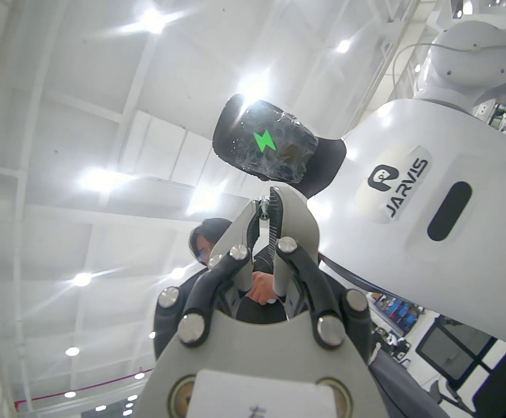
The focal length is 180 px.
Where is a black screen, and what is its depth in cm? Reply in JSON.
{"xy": [237, 130], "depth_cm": 37.9}
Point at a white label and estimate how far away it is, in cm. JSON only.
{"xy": [255, 389], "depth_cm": 4.5}
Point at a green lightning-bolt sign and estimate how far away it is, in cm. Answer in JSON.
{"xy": [264, 141], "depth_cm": 37.1}
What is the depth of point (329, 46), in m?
3.078
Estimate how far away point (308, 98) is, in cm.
335.2
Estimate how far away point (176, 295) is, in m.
0.068
